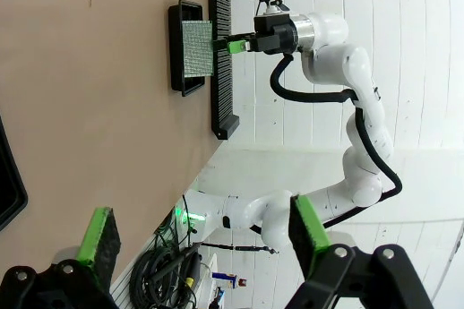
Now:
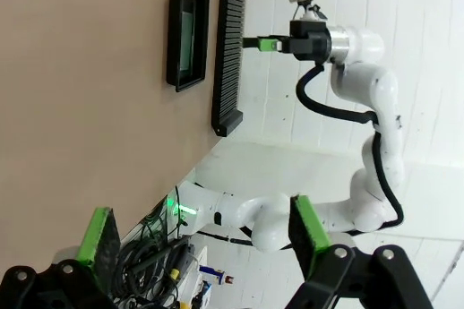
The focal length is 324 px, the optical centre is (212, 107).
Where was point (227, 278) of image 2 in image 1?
[241, 280]
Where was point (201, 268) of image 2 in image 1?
[213, 274]
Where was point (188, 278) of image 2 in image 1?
[203, 285]
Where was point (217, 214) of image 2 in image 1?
[225, 218]
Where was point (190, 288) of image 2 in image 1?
[206, 295]
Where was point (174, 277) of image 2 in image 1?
[189, 285]
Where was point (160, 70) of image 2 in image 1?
[165, 78]
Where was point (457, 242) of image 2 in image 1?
[458, 221]
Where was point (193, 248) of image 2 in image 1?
[202, 257]
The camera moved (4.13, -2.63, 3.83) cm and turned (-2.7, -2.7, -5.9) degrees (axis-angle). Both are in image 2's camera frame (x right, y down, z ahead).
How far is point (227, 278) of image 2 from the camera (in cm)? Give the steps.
Match in image 1: (241, 280)
Lens distortion: too large to triangulate
Depth: about 121.1 cm
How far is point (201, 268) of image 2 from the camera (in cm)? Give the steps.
Match in image 1: (213, 274)
Lens distortion: too large to triangulate
Depth: about 125.4 cm
